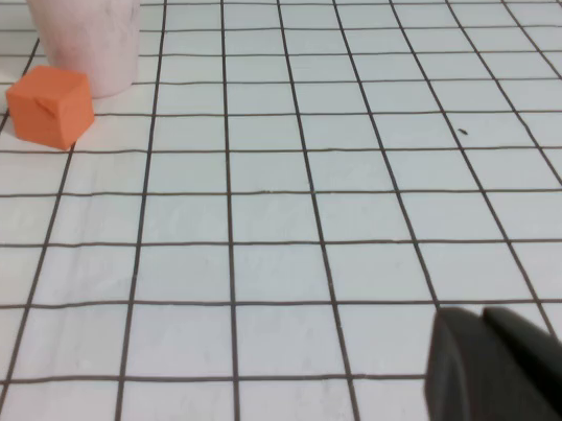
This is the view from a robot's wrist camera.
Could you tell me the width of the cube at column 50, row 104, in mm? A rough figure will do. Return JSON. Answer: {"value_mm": 51}
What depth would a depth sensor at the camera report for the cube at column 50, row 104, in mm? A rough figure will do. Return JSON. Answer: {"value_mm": 356}
